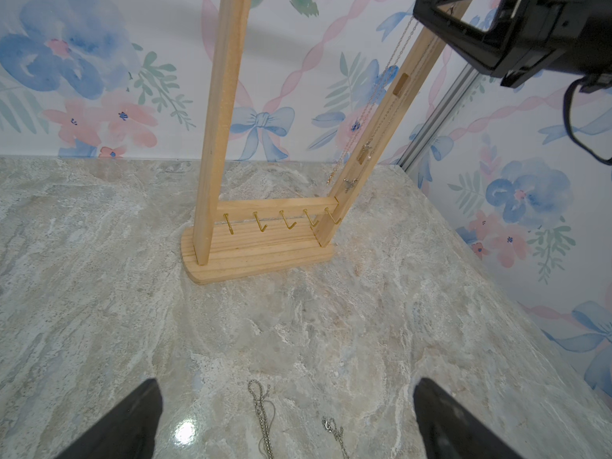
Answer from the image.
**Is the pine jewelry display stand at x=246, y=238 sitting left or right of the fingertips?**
left

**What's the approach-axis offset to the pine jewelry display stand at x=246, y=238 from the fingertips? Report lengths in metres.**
0.309 m

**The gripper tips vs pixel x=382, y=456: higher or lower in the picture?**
higher

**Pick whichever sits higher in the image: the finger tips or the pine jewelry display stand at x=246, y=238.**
the pine jewelry display stand at x=246, y=238

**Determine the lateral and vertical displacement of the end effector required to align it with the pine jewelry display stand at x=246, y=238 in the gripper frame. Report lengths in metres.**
left: 0.068 m and down: 0.100 m

